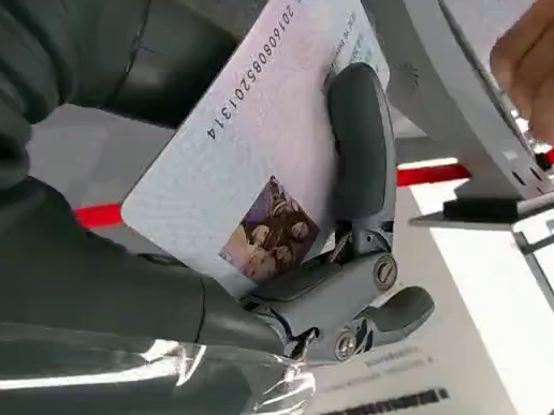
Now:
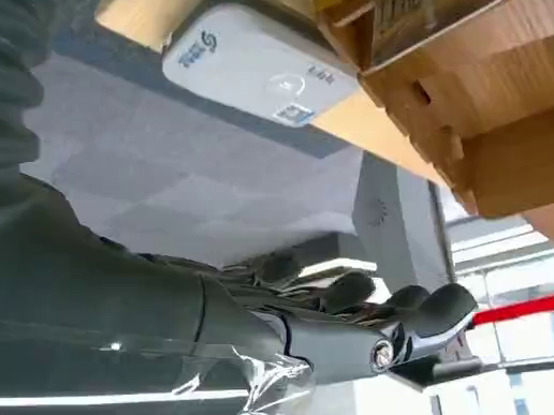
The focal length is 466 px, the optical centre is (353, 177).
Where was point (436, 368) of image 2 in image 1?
[520, 205]
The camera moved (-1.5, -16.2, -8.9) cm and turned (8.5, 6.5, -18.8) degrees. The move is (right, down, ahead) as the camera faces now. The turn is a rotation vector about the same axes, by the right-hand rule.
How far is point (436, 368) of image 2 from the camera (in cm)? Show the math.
In image 1: (520, 205)
Lens distortion: small
With the camera's turn undone = (520, 205) rotated by (-8.5, -6.5, 18.8) degrees = (438, 316)
Disparity in y = 316 − 368 = -52 px
Pixels from centre = 316 − 177 = 139 px
Depth = (focal length × move down − pixels from centre × move ahead) ÷ disparity = (466 × (-16.2) − 139 × (-8.9)) ÷ (-52) = (-7549.2 − (-1237.1)) ÷ (-52) = -6312.1 ÷ (-52) = 121.4 cm
